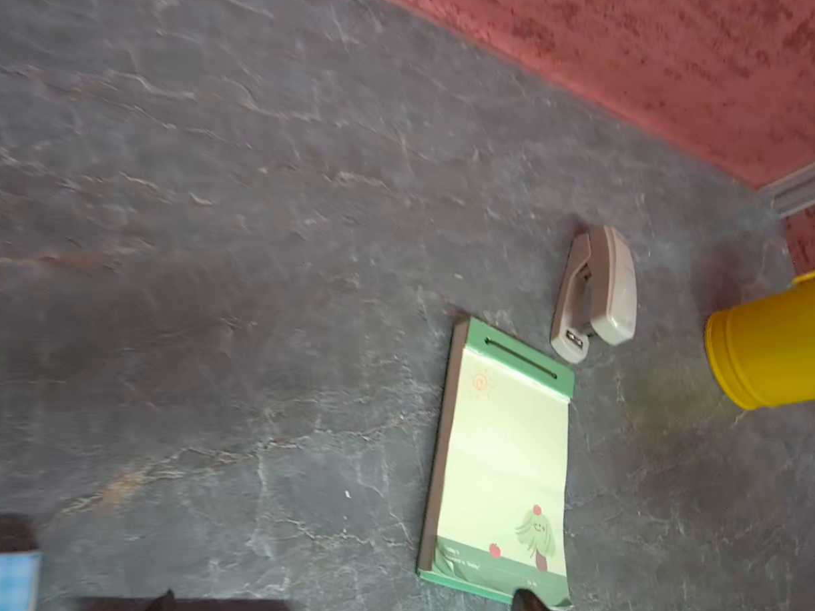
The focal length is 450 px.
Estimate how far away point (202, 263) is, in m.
0.236
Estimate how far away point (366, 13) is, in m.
0.338
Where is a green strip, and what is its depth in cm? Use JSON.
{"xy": [492, 342], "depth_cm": 28.8}
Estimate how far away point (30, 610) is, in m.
0.161
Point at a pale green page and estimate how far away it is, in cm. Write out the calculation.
Pixel: (506, 461)
Edge pixels: (498, 596), (526, 377)
Span in the image = √((526 − 498)² + (596 − 377)²) = 221 px
Actual span ≈ 12.5 cm
Distance from the camera = focal length × actual span ÷ span in the image = 450 × 12.5 ÷ 221 = 25.5 cm
